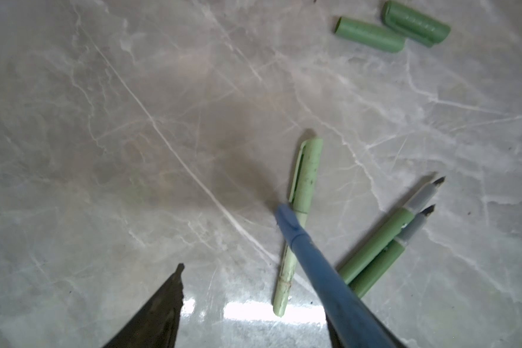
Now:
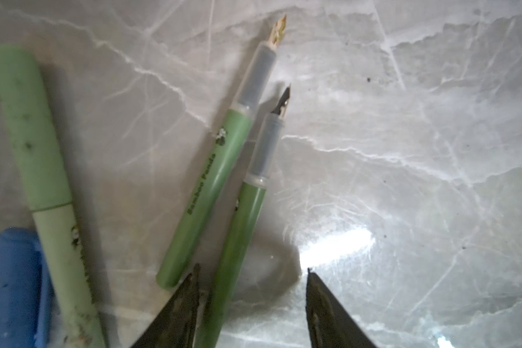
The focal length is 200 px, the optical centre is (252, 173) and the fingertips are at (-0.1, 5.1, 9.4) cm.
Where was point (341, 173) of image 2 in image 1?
[438, 257]
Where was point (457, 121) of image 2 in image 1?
[515, 258]
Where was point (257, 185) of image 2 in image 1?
[401, 244]
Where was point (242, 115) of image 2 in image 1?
[410, 212]
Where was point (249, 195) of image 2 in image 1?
[395, 248]
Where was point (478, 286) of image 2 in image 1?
out of view
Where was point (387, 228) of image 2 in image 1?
[456, 302]
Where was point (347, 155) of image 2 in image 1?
[445, 249]
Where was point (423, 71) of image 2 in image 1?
[501, 221]
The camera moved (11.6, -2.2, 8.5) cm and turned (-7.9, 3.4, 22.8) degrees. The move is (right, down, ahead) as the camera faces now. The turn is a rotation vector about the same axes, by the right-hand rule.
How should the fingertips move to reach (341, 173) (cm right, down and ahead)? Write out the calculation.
Match in image 1: (438, 257)
Lens distortion: small
With the camera's turn undone = (438, 257) rotated by (7.9, -3.4, -22.8) degrees = (425, 154)
Disparity in x = 425 - 341 = 84 px
Pixels from centre = 425 - 252 = 173 px
Depth = (focal length × move right - pixels from centre × move ahead) / disparity = (200 × 11.6 - 173 × 8.5) / 84 = (2320 - 1470.5) / 84 = 849.5 / 84 = 10.1 cm
Right of the camera = (x - centre x) × depth / focal length = (341 - 252) × 10.1 / 200 = 4.5 cm
Down from the camera = (y - centre y) × depth / focal length = (173 - 173) × 10.1 / 200 = 0.0 cm
From the fingertips = (right, down, depth) - fingertips = (4.5, 0.0, 10.1) - (-0.1, 5.1, 9.4) = (4.6, -5.1, 0.7) cm
Between the fingers? no
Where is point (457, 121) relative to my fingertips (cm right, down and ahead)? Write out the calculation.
Match in image 1: (515, 258)
Lens distortion: small
With the camera's turn undone = (515, 258) rotated by (7.9, -3.4, -22.8) degrees = (488, 128)
Disparity in x = 488 - 457 = 31 px
Pixels from centre = 488 - 252 = 236 px
Depth = (focal length × move right - pixels from centre × move ahead) / disparity = (200 × 11.6 - 236 × 8.5) / 31 = (2320 - 2006) / 31 = 314 / 31 = 10.1 cm
Right of the camera ≈ 10.4 cm
Down from the camera ≈ -2.4 cm
From the fingertips = (right, down, depth) - fingertips = (10.4, -2.4, 10.1) - (-0.1, 5.1, 9.4) = (10.5, -7.5, 0.7) cm
Between the fingers? no
